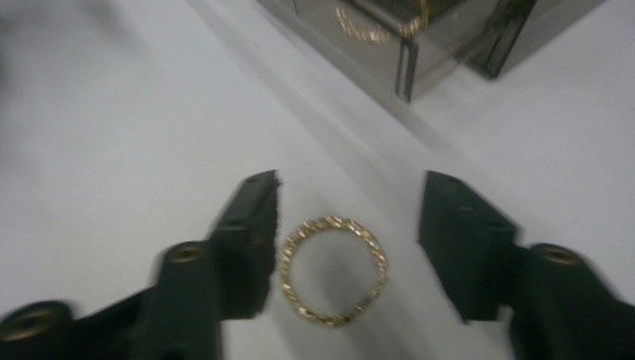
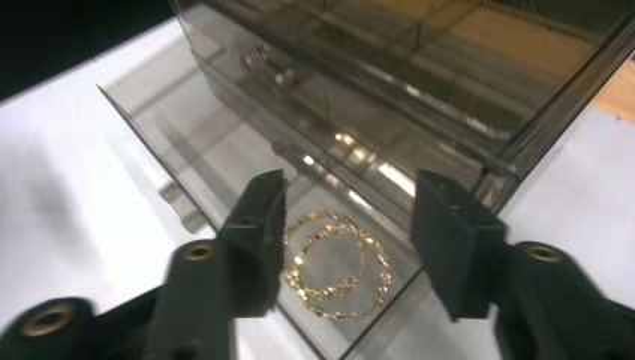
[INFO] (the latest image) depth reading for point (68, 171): 0.258 metres
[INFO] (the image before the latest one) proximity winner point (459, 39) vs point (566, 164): Point (459, 39)
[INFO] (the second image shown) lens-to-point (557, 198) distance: 0.195 metres
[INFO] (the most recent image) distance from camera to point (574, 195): 0.195 metres
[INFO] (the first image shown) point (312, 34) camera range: 0.208 metres
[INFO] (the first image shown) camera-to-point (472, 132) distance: 0.163 metres
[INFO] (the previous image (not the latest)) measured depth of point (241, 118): 0.179 metres
